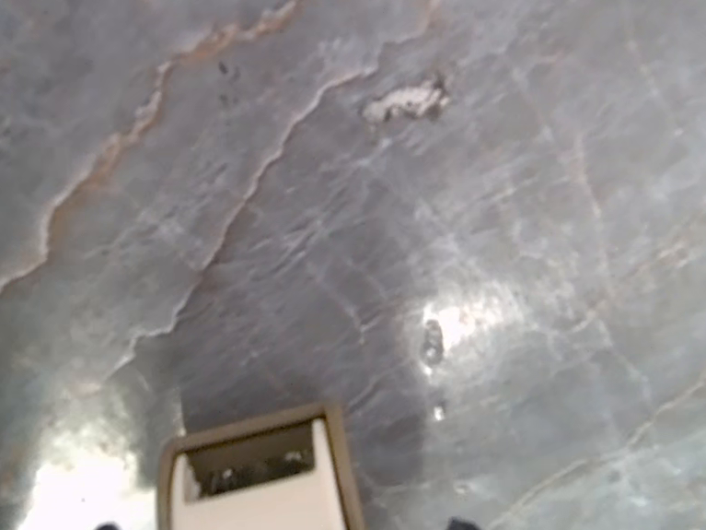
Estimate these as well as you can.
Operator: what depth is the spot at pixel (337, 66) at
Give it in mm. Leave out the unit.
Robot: 89
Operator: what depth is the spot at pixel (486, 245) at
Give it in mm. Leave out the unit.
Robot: 101
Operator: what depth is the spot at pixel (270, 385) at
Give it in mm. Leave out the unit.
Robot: 104
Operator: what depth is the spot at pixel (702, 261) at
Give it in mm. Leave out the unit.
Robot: 108
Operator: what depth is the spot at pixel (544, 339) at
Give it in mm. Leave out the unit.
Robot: 108
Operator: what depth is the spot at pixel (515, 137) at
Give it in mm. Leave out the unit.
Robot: 96
